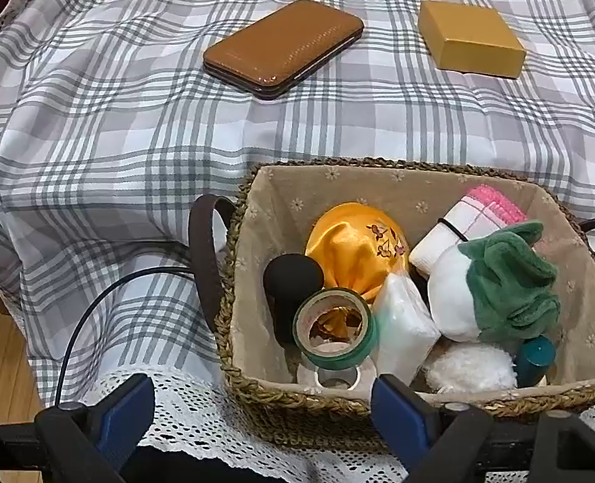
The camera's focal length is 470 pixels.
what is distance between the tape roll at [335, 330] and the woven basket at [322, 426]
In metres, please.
Close to 0.085 m.

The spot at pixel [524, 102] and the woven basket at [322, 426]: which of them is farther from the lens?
I think the spot at pixel [524, 102].

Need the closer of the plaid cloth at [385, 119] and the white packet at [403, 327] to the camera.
The nearer one is the white packet.

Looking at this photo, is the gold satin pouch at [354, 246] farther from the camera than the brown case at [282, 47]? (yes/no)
No.

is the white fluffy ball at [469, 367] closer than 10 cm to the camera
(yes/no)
No.

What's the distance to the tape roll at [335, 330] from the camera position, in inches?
11.3 in from the camera.

